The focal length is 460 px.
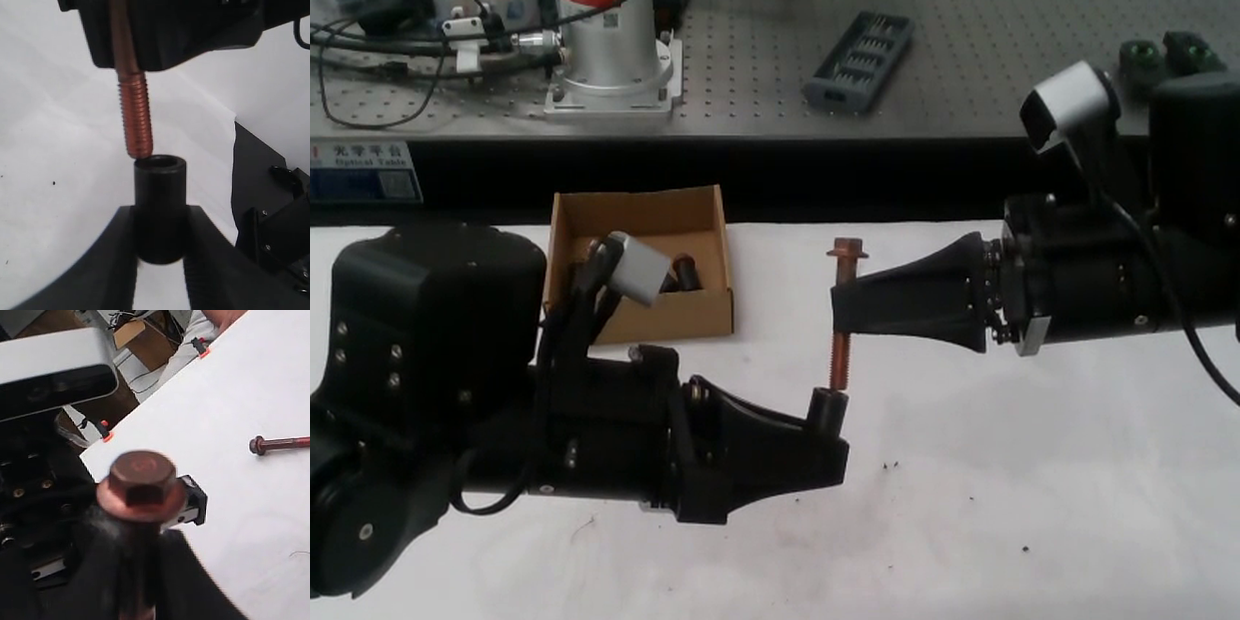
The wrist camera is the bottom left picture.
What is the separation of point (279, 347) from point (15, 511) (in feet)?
1.440

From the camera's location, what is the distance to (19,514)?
0.164 metres

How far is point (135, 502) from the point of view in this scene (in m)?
0.094

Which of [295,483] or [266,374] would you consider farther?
[266,374]

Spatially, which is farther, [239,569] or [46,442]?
[239,569]

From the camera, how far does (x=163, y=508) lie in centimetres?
9.4

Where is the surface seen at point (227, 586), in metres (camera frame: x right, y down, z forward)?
(0.057, 0.096, 0.375)

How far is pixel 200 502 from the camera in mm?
170

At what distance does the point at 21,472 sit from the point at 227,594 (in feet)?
0.796

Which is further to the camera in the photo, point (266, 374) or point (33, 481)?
point (266, 374)

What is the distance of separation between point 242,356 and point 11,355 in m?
0.447

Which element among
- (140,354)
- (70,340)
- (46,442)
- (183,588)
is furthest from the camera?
(140,354)

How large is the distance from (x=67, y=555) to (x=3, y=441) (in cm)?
5.5

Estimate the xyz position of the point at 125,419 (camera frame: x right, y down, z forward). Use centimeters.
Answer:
(-4.1, -6.4, 64.9)

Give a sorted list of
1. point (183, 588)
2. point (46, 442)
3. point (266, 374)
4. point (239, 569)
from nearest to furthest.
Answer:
point (183, 588), point (46, 442), point (239, 569), point (266, 374)

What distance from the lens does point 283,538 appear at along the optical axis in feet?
1.210

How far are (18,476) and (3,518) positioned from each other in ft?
0.067

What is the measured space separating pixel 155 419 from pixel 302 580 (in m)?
0.315

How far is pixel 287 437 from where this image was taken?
1.416 feet

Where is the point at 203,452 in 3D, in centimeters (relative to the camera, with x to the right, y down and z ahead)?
(5.2, -1.3, 49.5)

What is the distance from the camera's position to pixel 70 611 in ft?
0.258

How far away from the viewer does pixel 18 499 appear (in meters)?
0.163

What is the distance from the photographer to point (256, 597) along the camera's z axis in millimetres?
354
